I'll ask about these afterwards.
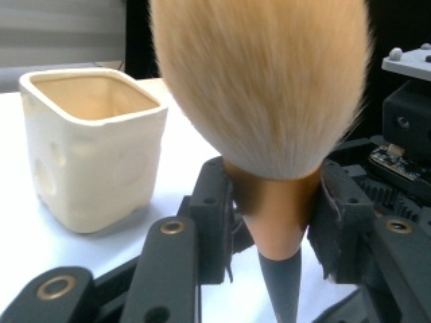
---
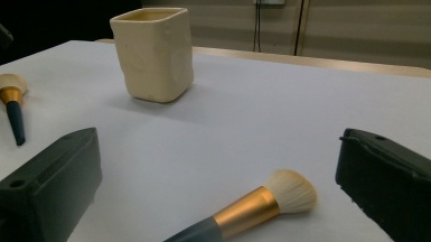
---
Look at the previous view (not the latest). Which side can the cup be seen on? left
